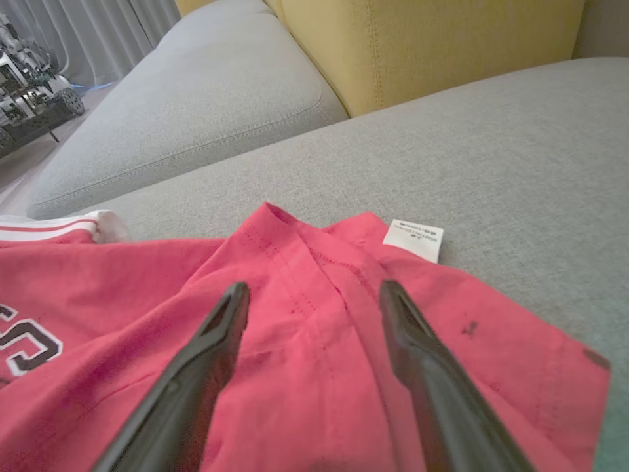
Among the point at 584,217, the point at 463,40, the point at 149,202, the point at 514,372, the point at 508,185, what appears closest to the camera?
the point at 514,372

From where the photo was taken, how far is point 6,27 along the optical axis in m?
2.29

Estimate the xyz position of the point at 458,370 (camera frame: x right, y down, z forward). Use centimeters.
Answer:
(3.2, 3.0, 7.0)

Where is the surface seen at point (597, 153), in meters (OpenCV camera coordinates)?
(0.165, -0.048, 0.191)

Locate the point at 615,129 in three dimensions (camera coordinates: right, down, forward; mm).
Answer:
(190, -67, 206)

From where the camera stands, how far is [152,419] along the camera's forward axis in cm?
5.7

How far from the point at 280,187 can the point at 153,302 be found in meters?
0.13

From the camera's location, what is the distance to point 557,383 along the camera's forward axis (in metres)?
0.10

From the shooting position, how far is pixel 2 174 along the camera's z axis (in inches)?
74.15

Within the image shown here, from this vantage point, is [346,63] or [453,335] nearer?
[453,335]

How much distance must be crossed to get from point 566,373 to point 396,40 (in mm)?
418

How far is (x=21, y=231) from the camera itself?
17.3 centimetres

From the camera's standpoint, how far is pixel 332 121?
0.50 metres

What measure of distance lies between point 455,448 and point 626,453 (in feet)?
0.27

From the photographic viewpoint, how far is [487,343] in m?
0.11

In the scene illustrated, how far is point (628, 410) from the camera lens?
9.8 cm

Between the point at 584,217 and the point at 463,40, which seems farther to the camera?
the point at 463,40

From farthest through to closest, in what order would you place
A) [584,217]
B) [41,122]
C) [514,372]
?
1. [41,122]
2. [584,217]
3. [514,372]

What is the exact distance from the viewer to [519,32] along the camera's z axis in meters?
0.41

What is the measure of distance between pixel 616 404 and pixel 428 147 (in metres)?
0.18

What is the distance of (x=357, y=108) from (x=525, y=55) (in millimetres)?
226

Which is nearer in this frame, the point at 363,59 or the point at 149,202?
the point at 149,202

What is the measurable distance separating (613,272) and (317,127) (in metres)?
0.42
